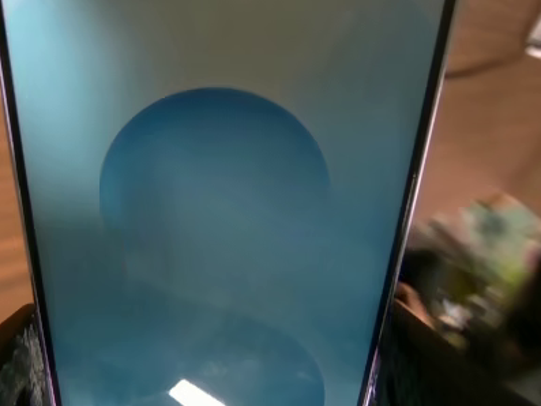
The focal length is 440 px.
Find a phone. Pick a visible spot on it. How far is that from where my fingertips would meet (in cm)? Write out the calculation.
Where the fingertips would meet: pixel (205, 326), depth ~ 9.5 cm
Phone: pixel (222, 48), depth ~ 7.0 cm
Forward = object depth - fingertip depth = 7.0 - 9.5 = -2.5 cm
Right of the fingertips ~ 0.3 cm
Down from the fingertips ~ -5.3 cm
Total distance = sqrt(forward**2 + right**2 + down**2) = sqrt((-2.5)**2 + 0.3**2 + (-5.3)**2) = 5.9 cm
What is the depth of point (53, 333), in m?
0.089
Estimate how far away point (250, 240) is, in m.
0.081
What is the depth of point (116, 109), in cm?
7.3
